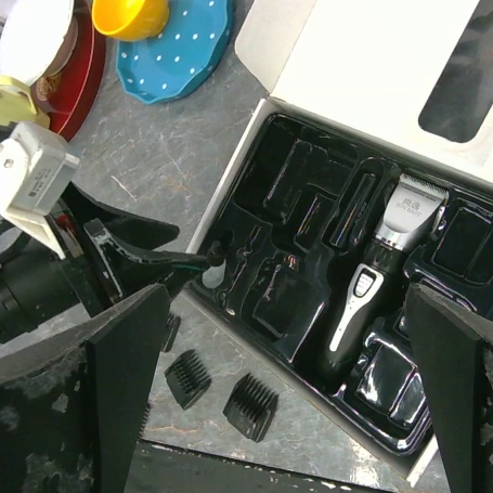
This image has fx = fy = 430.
depth at the box lid (centimetres): 35.7
the box lid left-right relation to gripper: right
